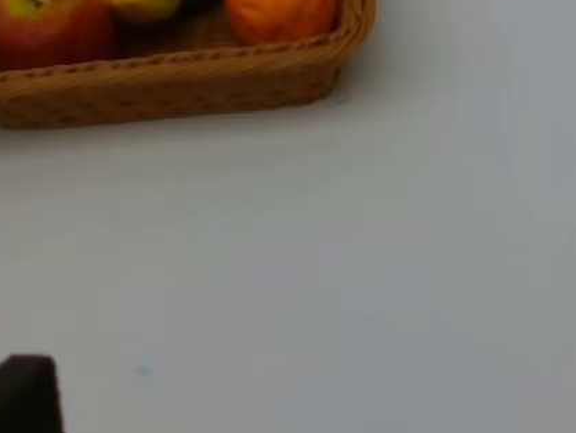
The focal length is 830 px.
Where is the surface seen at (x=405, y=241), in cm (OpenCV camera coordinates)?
(6.5, 1.4, 46.0)

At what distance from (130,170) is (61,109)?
2.28 inches

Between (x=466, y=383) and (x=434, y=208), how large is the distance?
0.111m

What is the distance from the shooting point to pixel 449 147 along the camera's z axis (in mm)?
500

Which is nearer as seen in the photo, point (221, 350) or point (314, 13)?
point (221, 350)

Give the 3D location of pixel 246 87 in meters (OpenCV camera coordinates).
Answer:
(-0.026, -0.080, 0.515)

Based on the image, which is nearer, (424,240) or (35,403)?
(35,403)

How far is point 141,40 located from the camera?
0.588 m

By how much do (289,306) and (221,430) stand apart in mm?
74

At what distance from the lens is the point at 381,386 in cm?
40.6

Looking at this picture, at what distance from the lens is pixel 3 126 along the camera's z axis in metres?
0.560

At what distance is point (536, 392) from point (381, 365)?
0.244ft

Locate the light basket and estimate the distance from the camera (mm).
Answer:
[149, 87], 509 mm

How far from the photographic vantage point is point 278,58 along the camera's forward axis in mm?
475

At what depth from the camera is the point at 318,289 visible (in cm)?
44.8

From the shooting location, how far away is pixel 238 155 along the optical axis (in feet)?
1.721

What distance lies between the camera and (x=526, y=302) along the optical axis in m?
0.422

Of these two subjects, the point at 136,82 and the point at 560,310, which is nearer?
the point at 560,310
